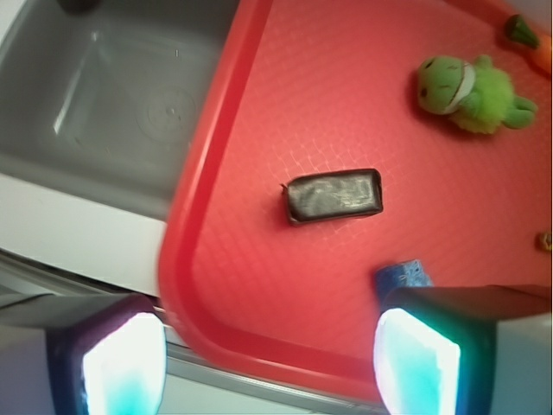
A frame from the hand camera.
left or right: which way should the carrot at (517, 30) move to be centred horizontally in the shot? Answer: Left.
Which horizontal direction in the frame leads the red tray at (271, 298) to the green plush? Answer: Right.
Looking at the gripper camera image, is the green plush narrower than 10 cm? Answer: Yes.
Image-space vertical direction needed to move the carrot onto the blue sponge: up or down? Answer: Down.
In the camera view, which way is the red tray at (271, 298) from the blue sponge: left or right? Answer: Left.
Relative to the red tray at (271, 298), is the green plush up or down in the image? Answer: Up.
